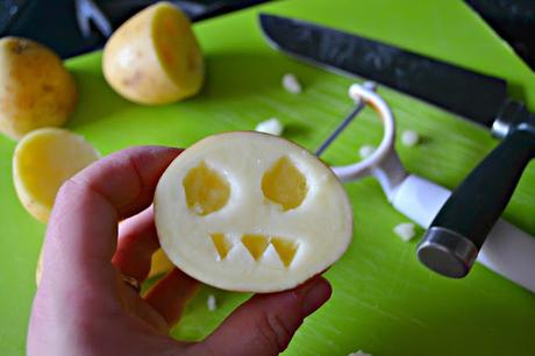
Input: Is the carved potato half more than 2 inches in width? Return a boolean.
Output: true
Input: Which is closest to the camera between the carved potato half and the small potato piece located at (48, 166)? Answer in a sentence.
Output: Depth-wise, of the carved potato half and the small potato piece located at (48, 166), the nearer is the carved potato half.
Input: Q: distance between the small potato piece located at (48, 166) and the carved potato half located at (250, 213)? In inches, please. No need to be exact. Answer in a sentence.
Output: The actual distance between the small potato piece located at (48, 166) and the carved potato half located at (250, 213) is close to 5 inches.
